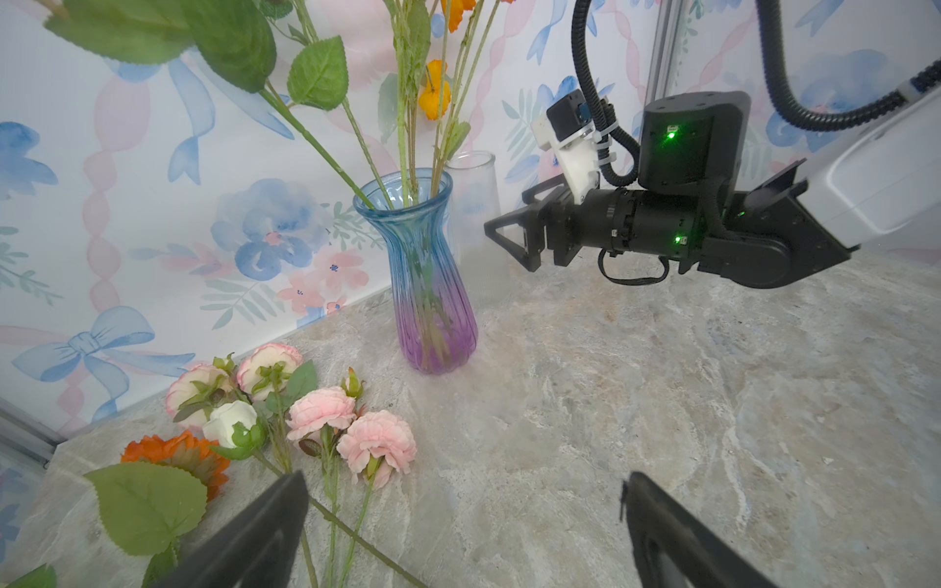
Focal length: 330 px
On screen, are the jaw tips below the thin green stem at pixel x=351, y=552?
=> Nope.
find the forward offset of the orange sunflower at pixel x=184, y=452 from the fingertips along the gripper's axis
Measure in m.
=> 0.178 m or so.
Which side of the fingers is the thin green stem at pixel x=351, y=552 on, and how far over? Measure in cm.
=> Probably 9.5 cm left.
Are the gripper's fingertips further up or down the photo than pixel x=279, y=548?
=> The gripper's fingertips are further up in the photo.
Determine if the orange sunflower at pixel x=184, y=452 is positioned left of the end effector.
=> yep
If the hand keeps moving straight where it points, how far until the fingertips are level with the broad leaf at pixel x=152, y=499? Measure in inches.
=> Close to 5.3 in.
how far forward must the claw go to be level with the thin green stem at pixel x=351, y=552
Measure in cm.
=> Roughly 10.5 cm ahead of the tips.
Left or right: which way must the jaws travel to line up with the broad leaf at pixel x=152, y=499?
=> Left, that's it.
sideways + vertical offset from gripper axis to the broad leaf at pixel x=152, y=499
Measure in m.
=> It's 0.281 m left and 0.196 m down.
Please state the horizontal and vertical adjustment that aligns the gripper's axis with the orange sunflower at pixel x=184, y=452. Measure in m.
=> Go 0.281 m left and 0.190 m down.
